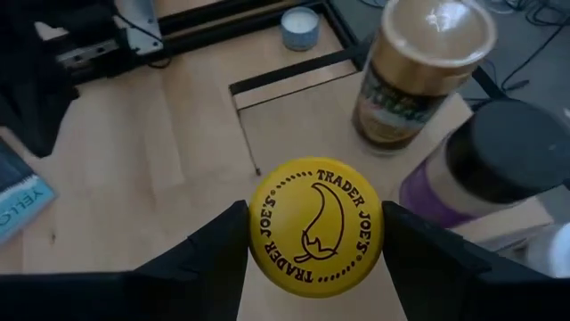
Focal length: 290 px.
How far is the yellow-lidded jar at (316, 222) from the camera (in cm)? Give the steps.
Real size ≈ 4.3 cm
Edge pixels: (315, 157), (318, 298)
Size in pixels = √((318 - 315)² + (298 - 157)²) = 141 px
Depth = focal length × real size / size in pixels = 290 × 4.3 / 141 = 8.8 cm
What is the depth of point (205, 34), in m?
0.478
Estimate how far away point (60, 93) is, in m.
0.248
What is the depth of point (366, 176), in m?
0.228
